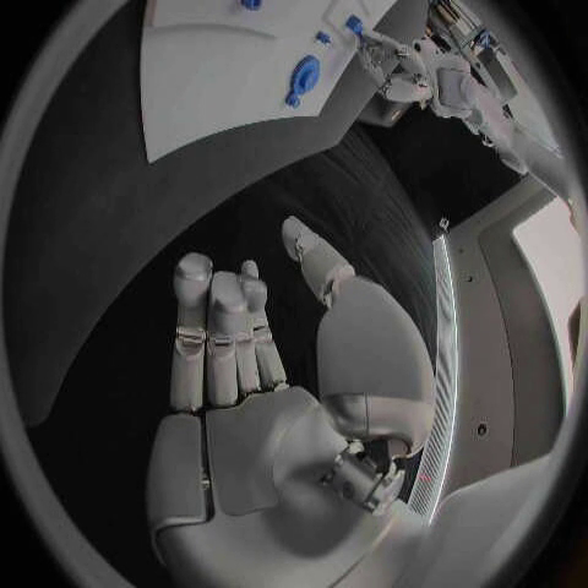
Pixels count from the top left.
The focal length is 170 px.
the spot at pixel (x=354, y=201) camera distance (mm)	1297
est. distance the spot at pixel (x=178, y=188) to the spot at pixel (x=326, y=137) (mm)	563
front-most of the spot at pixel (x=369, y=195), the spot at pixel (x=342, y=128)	spot at pixel (x=342, y=128)
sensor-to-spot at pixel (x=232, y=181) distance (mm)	298
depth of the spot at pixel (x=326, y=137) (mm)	512
